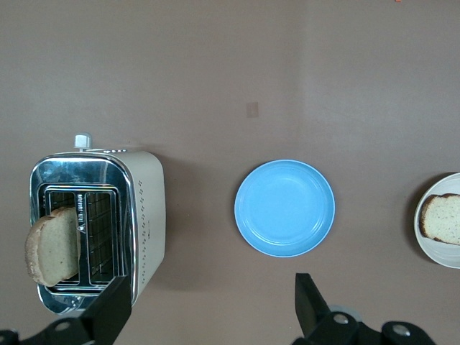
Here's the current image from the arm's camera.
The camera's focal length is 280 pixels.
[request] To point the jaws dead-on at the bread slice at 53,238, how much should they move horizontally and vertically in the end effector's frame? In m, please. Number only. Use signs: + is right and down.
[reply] (-0.236, 0.043)
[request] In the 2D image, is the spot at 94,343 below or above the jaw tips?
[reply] below
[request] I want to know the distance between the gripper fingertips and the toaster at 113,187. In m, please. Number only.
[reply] 0.276
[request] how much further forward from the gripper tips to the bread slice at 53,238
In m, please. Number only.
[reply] 0.212
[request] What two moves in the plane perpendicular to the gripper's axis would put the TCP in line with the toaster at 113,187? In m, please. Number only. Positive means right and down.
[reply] (-0.156, -0.026)
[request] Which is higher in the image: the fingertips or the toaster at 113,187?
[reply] the toaster at 113,187
